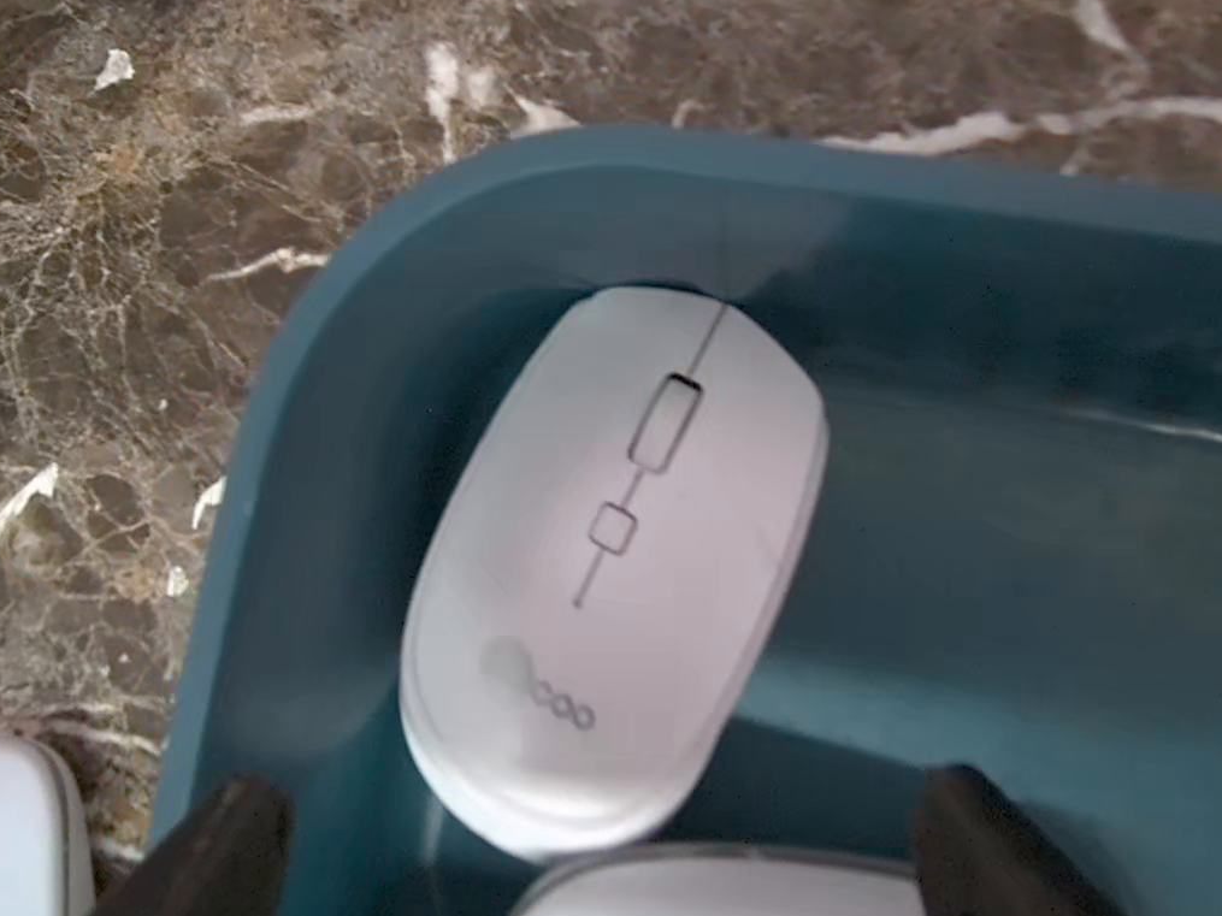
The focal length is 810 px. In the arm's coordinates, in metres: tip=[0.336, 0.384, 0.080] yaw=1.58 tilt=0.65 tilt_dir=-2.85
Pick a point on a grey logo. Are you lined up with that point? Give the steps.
Grey logo: at (509, 671)
Going straight down, the gripper lands at: (637, 738)
Offset right in the image ≈ -0.020 m
Offset up in the image ≈ 0.009 m
Image right, in the arm's axes = (cos(yaw), sin(yaw)) = (cos(1.58), sin(1.58)) = (-0.009, 1.000)
Image up, in the arm's axes = (-sin(yaw), cos(yaw)) = (-1.000, -0.009)
Move = offset right * image right + offset up * image up = -0.020 * (-0.009, 1.000) + 0.009 * (-1.000, -0.009) = (-0.009, -0.020) m
Target = tip + move = (0.336, 0.384) + (-0.009, -0.020) = (0.327, 0.364) m
Length of the move = sqrt((-0.009)^2 + (-0.020)^2) = 0.022 m
Lined up (within 0.02 m)? 0.022 >= 0.02, so no
